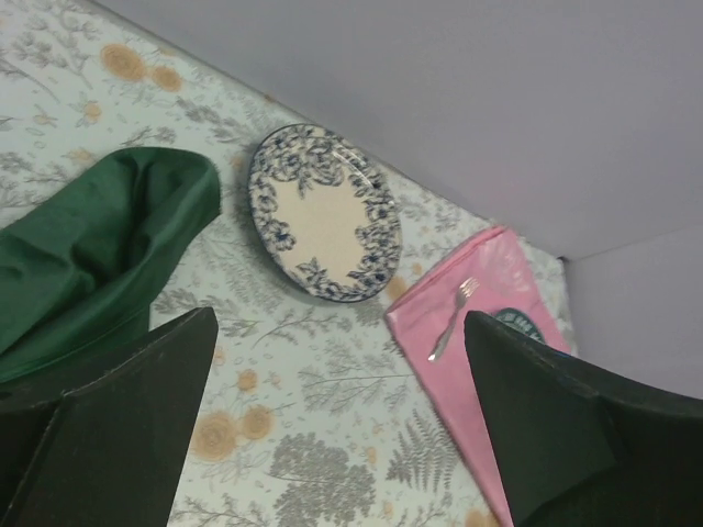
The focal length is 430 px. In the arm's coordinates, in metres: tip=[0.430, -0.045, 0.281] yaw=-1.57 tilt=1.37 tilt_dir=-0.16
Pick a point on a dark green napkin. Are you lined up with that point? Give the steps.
Dark green napkin: at (99, 242)
Where the gripper would land if lowered straight down: (127, 398)
Gap right in the picture ≈ -0.052 m
Gap up in the picture ≈ 0.103 m
Picture right, in the arm's axes = (cos(yaw), sin(yaw)) = (cos(-1.57), sin(-1.57)) = (0.001, -1.000)
Picture up, in the arm's axes = (-sin(yaw), cos(yaw)) = (1.000, 0.001)
Move = gap right × picture right + gap up × picture up = -0.052 × (0.001, -1.000) + 0.103 × (1.000, 0.001) = (0.103, 0.052) m
New position = tip + move = (0.430, -0.045) + (0.103, 0.052) = (0.533, 0.007) m
Distance to move = √(0.103² + 0.052²) = 0.115 m
Lined up (within 0.02 m)? 0.115 ≥ 0.02, so no
